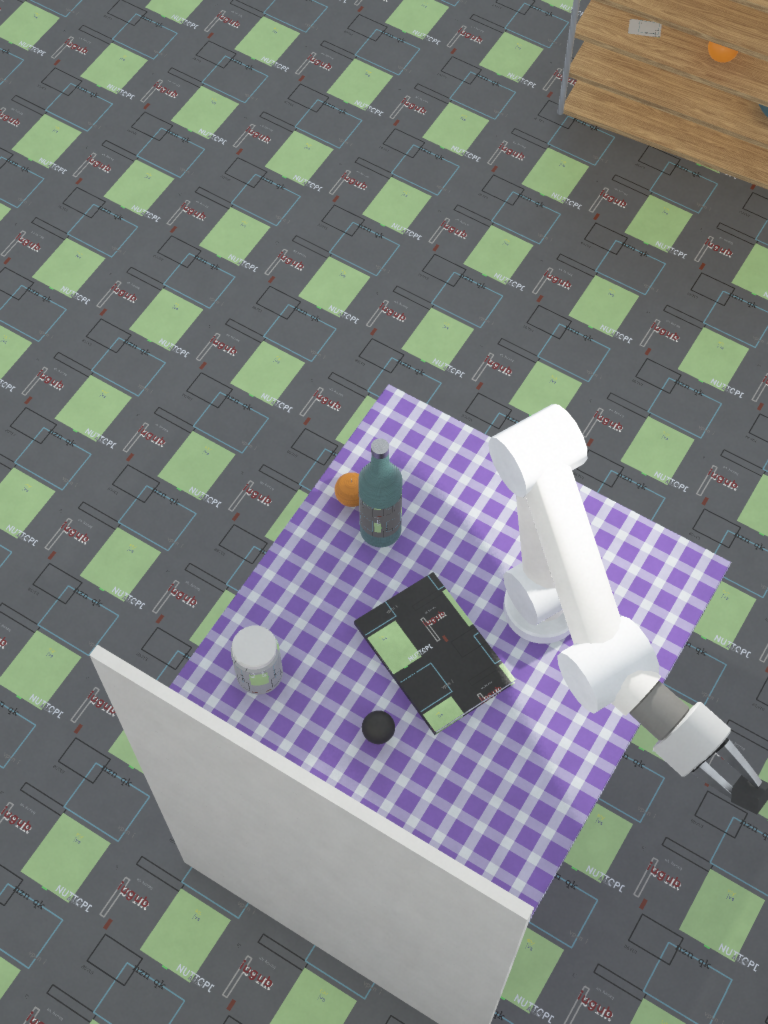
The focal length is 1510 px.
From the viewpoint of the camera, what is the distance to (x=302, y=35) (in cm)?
445.9

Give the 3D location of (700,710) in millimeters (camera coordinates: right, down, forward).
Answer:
(463, 290, 2210)

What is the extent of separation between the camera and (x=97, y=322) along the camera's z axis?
398.6 cm

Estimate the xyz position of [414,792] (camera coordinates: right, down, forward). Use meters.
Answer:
(0.051, 0.470, 2.534)

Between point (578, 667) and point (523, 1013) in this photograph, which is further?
point (523, 1013)

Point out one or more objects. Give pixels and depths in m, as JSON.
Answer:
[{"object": "book", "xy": [434, 653], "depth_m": 2.632}, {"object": "block", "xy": [749, 795], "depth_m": 2.212}]

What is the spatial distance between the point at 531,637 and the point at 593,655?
0.409 m

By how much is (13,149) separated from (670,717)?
111.53 inches

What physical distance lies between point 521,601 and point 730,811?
108.8 cm

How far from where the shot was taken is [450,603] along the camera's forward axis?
267.6 cm

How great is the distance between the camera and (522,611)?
260.3 cm

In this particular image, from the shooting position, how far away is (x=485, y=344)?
155.60 inches

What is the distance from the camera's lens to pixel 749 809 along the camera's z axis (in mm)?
2230

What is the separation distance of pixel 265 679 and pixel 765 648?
4.871 ft

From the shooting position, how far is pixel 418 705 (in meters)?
2.588

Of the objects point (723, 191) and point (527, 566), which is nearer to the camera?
point (527, 566)

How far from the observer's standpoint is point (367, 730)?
8.319 ft

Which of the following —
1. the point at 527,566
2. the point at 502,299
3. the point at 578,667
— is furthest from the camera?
the point at 502,299
